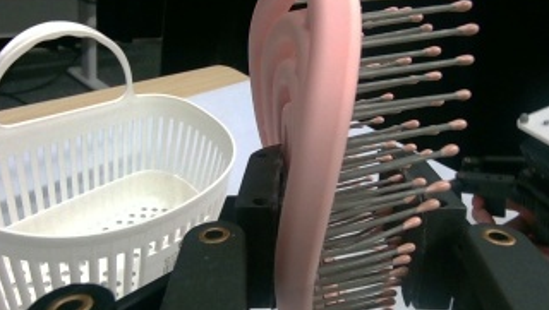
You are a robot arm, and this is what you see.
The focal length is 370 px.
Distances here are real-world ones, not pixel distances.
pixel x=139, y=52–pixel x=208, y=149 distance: 2.21 metres
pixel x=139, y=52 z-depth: 2.29 metres
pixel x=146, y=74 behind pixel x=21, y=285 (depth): 1.88 metres
